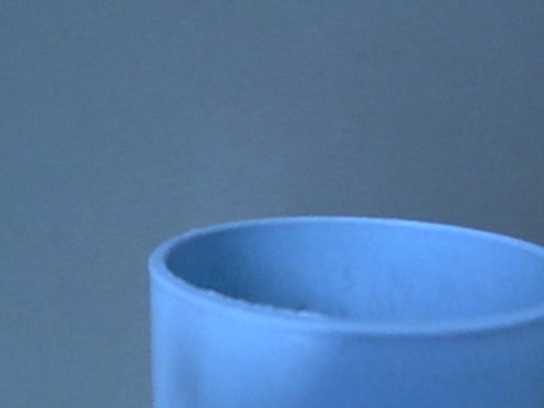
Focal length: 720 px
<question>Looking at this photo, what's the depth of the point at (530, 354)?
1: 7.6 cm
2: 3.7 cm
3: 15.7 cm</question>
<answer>3</answer>
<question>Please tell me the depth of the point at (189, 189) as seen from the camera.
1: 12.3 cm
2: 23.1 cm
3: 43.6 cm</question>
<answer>3</answer>
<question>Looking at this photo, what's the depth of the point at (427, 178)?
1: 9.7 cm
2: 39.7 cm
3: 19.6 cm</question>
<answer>2</answer>
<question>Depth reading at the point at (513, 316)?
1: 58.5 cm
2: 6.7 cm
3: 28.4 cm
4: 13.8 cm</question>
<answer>4</answer>
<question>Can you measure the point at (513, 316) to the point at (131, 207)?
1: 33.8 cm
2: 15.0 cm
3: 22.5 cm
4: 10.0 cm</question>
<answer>1</answer>
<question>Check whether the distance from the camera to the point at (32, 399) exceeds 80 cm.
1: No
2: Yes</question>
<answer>1</answer>
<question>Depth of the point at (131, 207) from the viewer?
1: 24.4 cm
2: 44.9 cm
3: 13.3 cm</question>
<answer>2</answer>
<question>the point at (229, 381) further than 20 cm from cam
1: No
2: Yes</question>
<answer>1</answer>
